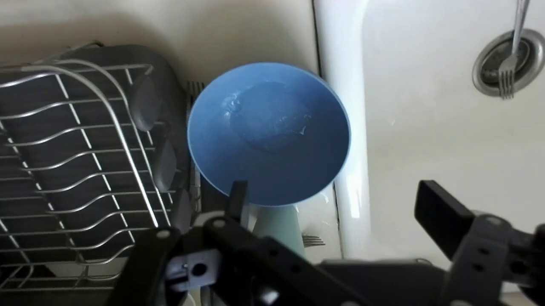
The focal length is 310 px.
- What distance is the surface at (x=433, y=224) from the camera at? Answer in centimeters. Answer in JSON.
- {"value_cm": 14.3}
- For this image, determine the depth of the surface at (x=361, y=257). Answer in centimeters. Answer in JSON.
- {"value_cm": 48.3}
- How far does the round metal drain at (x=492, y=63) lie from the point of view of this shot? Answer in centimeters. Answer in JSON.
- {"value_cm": 53.3}
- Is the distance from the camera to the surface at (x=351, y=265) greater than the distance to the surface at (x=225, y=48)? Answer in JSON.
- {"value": false}
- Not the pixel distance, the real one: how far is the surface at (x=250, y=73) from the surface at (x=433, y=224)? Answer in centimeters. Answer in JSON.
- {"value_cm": 22.4}
